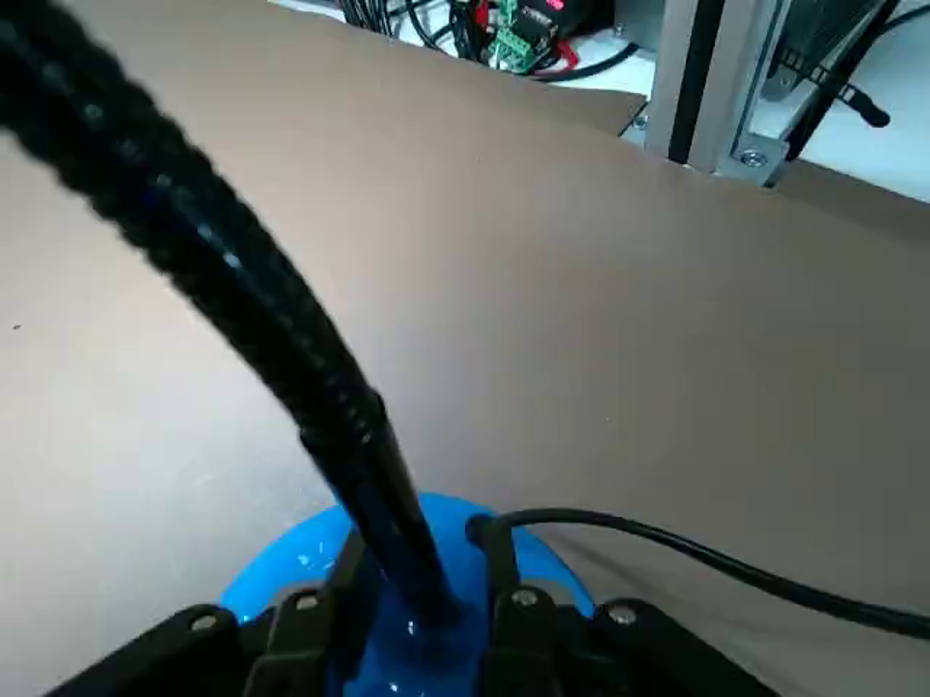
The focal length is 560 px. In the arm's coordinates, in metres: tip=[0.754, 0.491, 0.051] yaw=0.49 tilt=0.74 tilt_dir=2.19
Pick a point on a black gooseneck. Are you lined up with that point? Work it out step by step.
Black gooseneck: pixel (381, 487)
Going straight down, the gripper lands at: (436, 547)
Error right in the picture: about 0.006 m, after correcting for the viewing angle (in raw pixels, the point is left of the landing spot)
Error up in the picture: about -0.014 m, after correcting for the viewing angle (in raw pixels, the point is above the landing spot)
Picture right, in the arm's axes = (cos(yaw), sin(yaw)) = (cos(0.49), sin(0.49)) = (0.882, 0.471)
Picture up, in the arm's axes = (-sin(yaw), cos(yaw)) = (-0.471, 0.882)
Move = error right * picture right + error up * picture up = 0.006 * (0.882, 0.471) + (-0.014) * (-0.471, 0.882) = (0.012, -0.010) m
New position = tip + move = (0.754, 0.491) + (0.012, -0.010) = (0.766, 0.481) m
Distance to move = sqrt(0.012^2 + (-0.010)^2) = 0.016 m
Lined up (within 0.02 m)? 0.016 < 0.02, so yes
